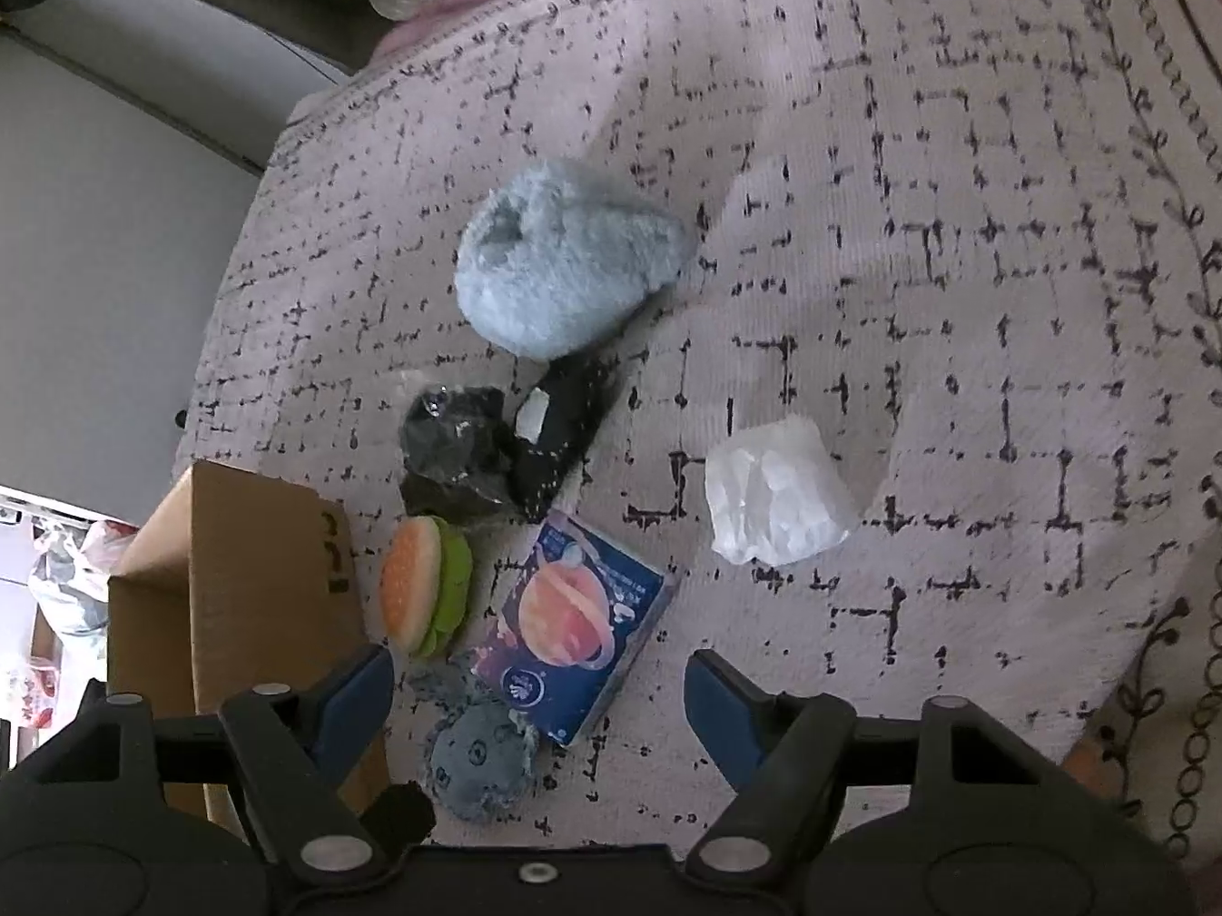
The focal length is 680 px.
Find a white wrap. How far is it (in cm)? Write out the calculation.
Location: (778, 502)
Edge pixels: (745, 428), (800, 561)
Apparent size = sqrt((800 - 745)**2 + (561 - 428)**2) = 144 px
Actual size ~ 4.4 cm
Distance from the camera = focal length * actual size / apparent size = 680 * 4.4 / 144 = 20.8 cm
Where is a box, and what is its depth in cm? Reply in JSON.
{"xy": [247, 606], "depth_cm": 28.9}
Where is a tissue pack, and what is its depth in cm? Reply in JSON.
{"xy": [574, 615], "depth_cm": 23.2}
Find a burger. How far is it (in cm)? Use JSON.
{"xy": [424, 588], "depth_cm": 27.5}
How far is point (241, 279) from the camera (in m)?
0.54
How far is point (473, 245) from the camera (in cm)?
27.1
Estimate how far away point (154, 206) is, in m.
1.29
